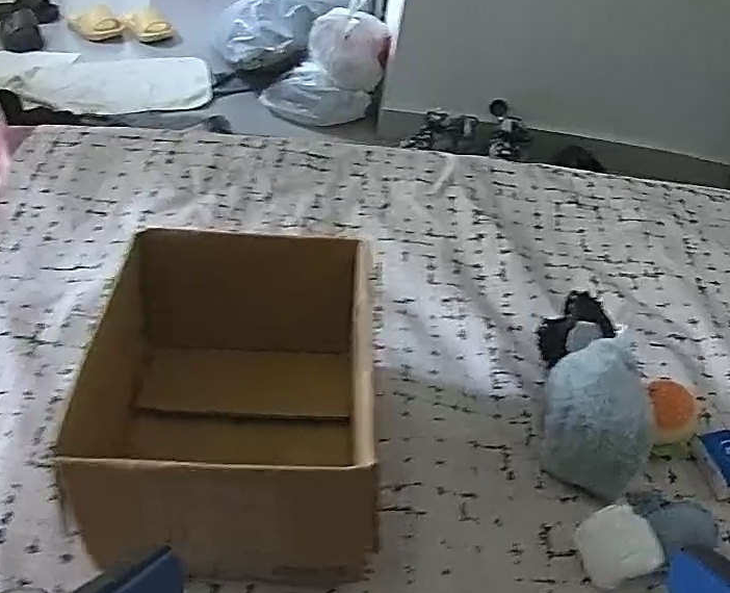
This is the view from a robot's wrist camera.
Q1. Distance between the white sock roll near (619,549) and the burger toy near (674,407) please
[inches]
A1. 6

Q2. Pick the nearer of the burger toy near (674,407) and the fluffy blue plush near (596,428).
A2. fluffy blue plush

Q3. Is the point at (427,583) further away from the camera than the point at (248,211)? (yes/no)
A3. No

Q4. In terms of distance to the camera, which is greater: the point at (196,243) or the white sock roll near (619,549)?
A4. point at (196,243)

Q5. what is distance of the point at (313,232) to the camera
[inches]
A5. 25

Q6. I need to know which is nearer the camera, the point at (339,385) or the point at (337,19).
A6. point at (339,385)

Q7. For this image, determine the depth of the point at (551,199). [inches]
A7. 29

